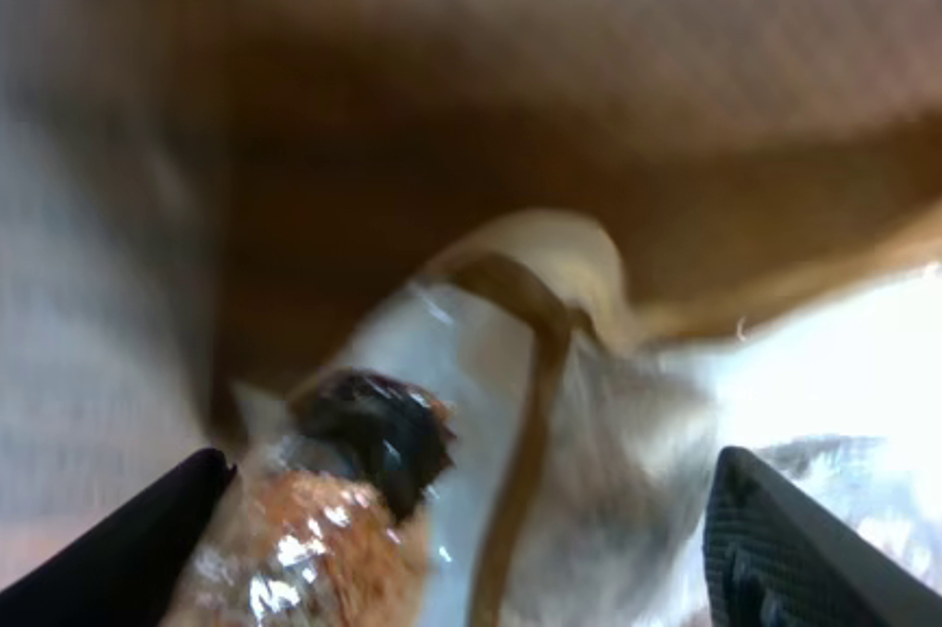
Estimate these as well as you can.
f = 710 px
(1) Please estimate the fingertips' distance from the beige PanTree pouch.
Solution: 6.0cm
